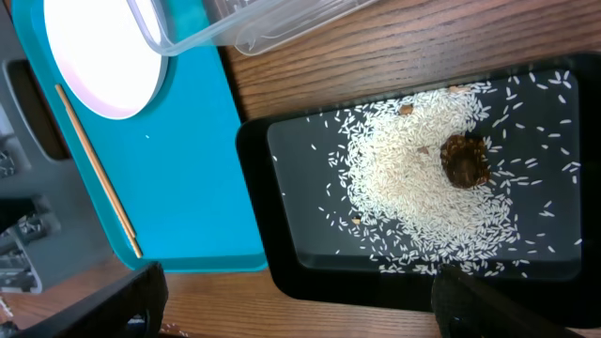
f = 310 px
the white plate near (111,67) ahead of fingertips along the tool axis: 30.8 centimeters
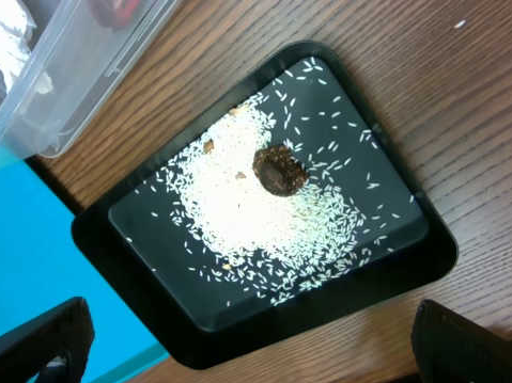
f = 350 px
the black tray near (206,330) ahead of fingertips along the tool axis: 19.6 centimeters
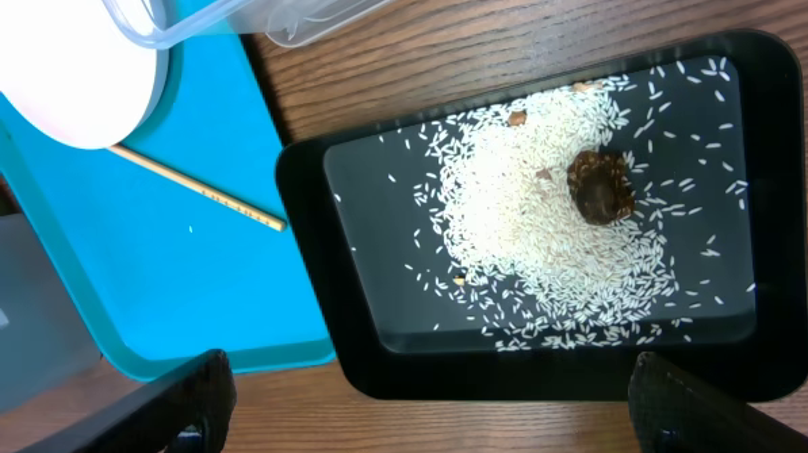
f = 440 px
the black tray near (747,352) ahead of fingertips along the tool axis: 12.4 centimeters
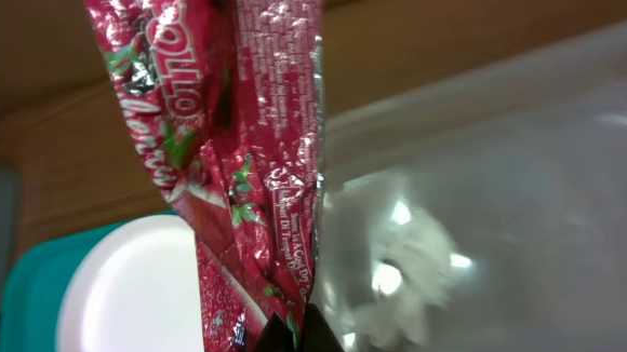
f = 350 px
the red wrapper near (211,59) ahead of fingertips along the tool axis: 1.3 centimeters
